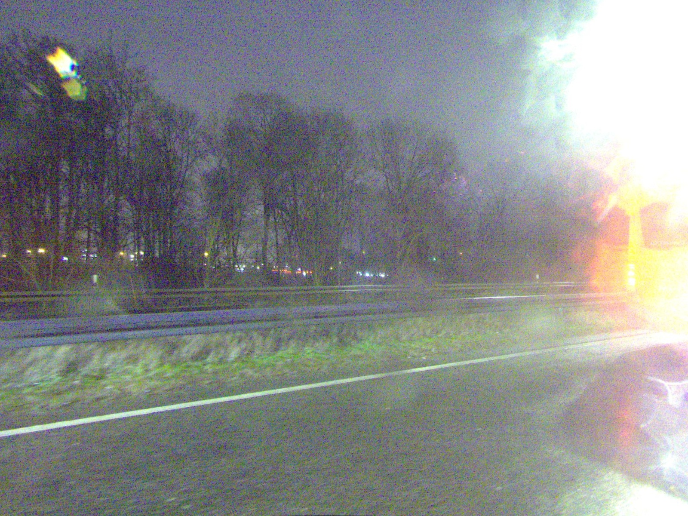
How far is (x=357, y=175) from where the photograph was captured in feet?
95.6

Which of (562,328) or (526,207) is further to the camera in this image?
(526,207)

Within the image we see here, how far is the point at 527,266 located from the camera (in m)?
32.6

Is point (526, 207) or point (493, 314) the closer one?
point (493, 314)

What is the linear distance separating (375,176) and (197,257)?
1320 cm

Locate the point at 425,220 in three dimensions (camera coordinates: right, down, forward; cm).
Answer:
(482, -213, 2526)

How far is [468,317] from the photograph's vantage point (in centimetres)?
881

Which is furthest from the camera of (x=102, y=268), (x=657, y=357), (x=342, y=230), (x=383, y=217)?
(x=342, y=230)

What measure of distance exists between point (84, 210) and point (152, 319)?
2306 cm

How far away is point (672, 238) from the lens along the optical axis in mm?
7091

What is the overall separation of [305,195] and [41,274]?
44.6 feet

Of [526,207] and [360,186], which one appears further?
[526,207]

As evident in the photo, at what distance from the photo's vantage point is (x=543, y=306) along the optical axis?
11334 millimetres

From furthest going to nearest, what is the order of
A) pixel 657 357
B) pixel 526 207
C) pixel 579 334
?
pixel 526 207, pixel 579 334, pixel 657 357

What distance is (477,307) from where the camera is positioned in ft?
28.9

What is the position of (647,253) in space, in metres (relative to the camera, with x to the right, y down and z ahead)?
(5.14, -0.06, 7.37)

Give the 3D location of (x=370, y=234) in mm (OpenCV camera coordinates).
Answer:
(2408, -2152, 40241)

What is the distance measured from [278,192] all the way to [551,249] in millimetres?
42700

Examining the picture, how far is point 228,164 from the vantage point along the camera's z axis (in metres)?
22.3

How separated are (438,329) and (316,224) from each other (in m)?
21.5

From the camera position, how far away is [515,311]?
1083 centimetres

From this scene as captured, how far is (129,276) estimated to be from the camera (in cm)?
1774

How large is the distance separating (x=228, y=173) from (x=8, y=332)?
1875 centimetres
